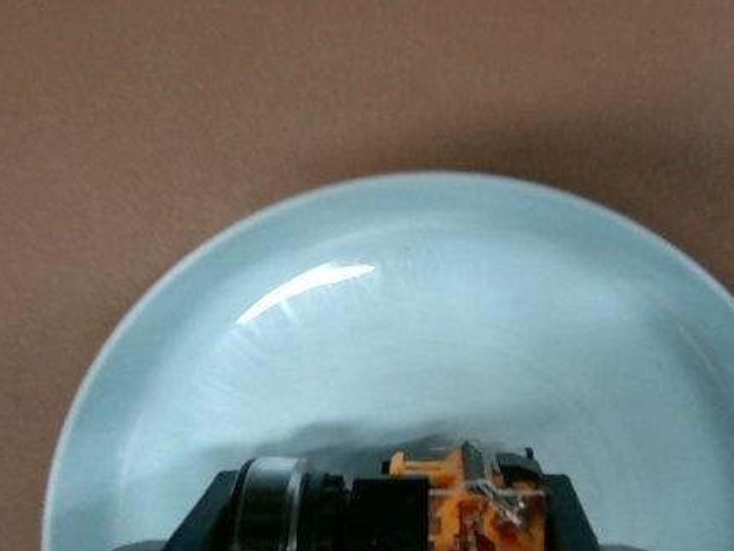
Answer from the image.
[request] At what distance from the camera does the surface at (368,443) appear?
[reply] about 166 mm
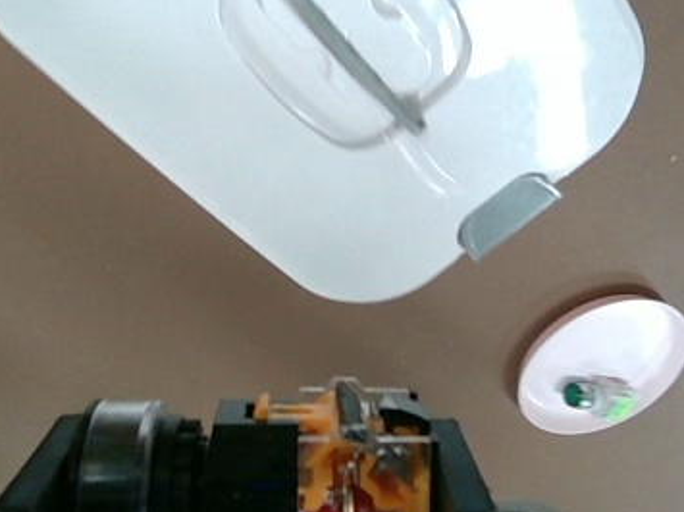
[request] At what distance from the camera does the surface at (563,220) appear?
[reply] about 668 mm
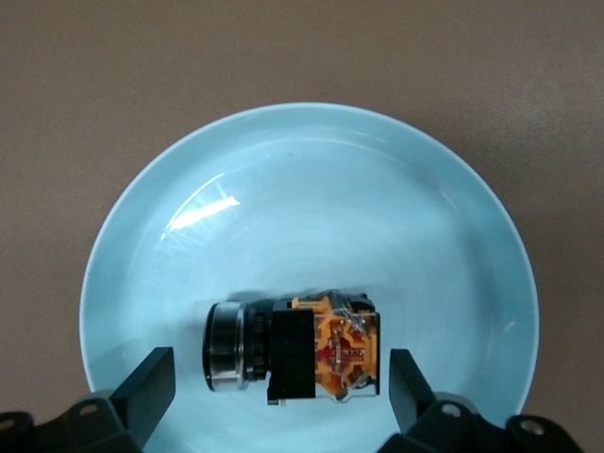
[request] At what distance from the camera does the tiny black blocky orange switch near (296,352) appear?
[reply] about 138 mm
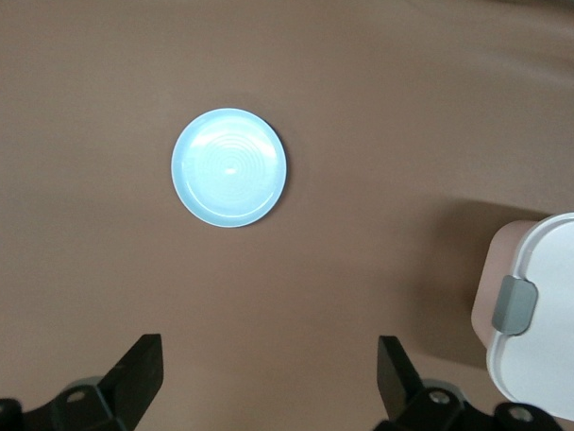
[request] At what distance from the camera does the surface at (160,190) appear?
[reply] about 610 mm
